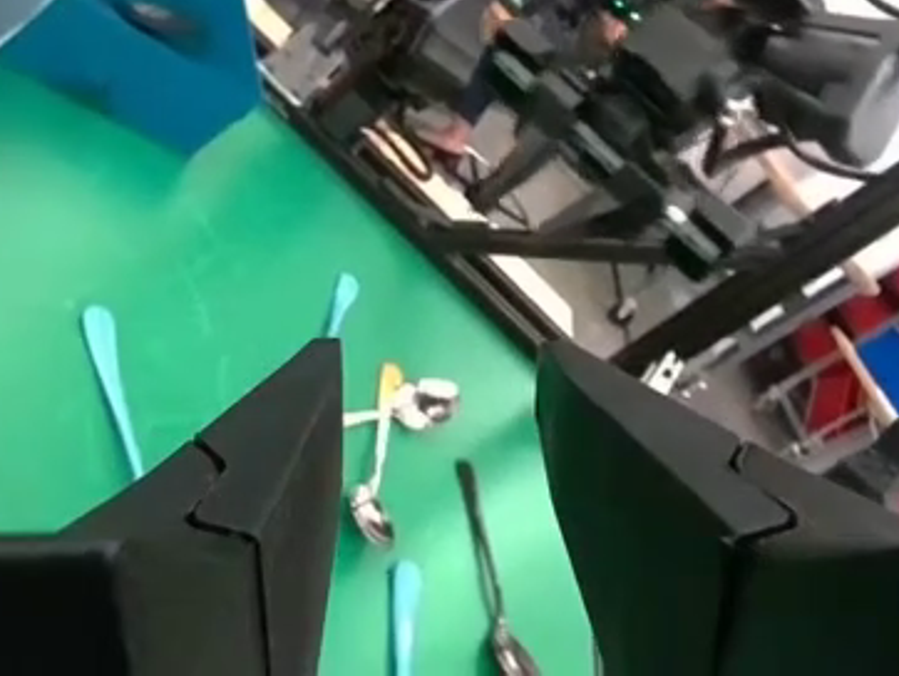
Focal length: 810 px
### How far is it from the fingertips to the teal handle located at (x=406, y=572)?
381 mm

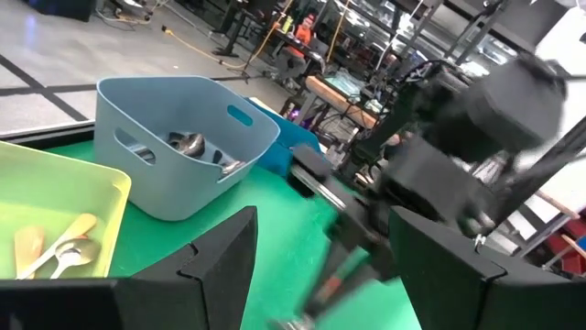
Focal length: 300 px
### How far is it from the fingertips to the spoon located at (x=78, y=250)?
288 mm

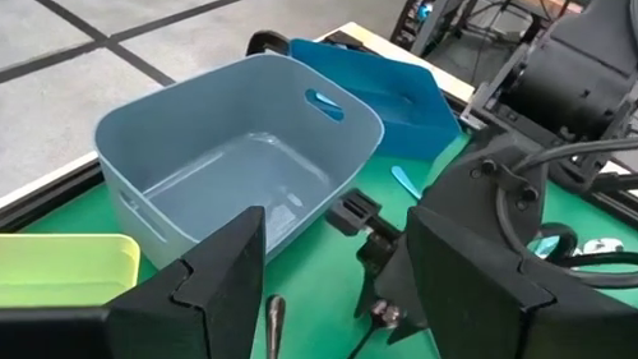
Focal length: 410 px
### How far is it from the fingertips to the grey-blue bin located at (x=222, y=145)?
437 mm

